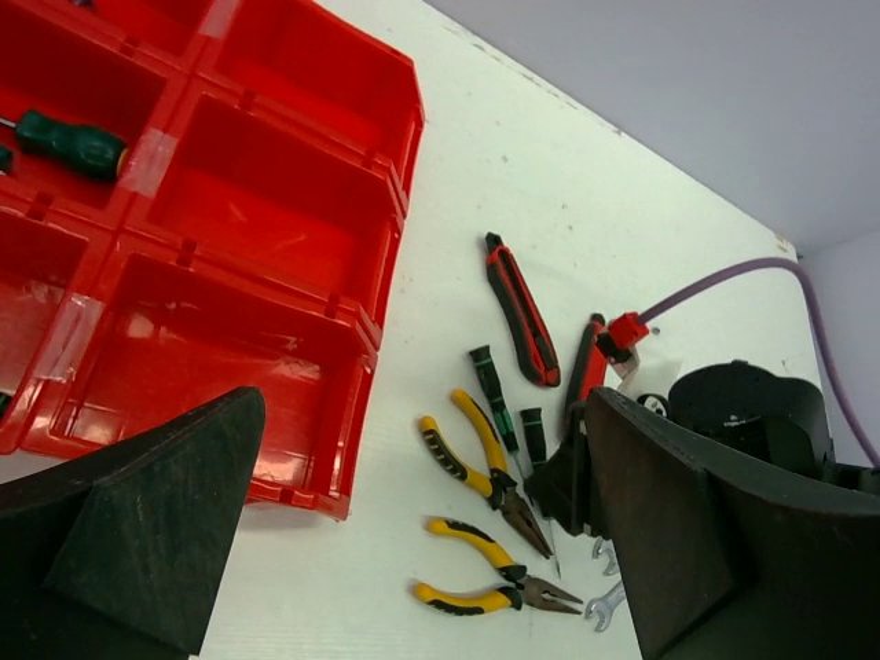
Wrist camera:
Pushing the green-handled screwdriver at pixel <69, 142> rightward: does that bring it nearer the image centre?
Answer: Yes
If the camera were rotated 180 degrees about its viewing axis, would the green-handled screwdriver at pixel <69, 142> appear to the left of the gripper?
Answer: No
